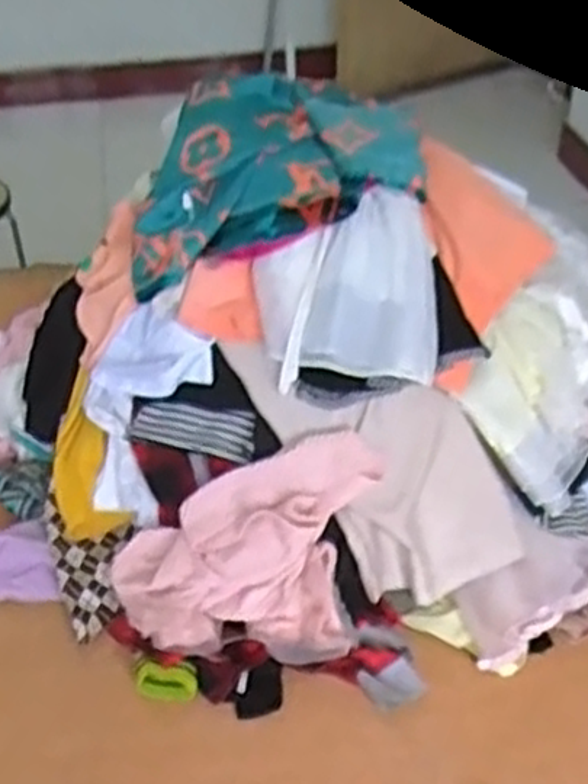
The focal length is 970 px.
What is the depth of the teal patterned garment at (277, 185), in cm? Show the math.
Edge pixels: (134, 238), (419, 132)
Physical span ≈ 40.0 cm
Apparent span = √((419 - 134)² + (238 - 132)²) = 304 px
Distance from the camera = focal length · physical span / apparent span = 970 · 40.0 / 304 = 127.6 cm
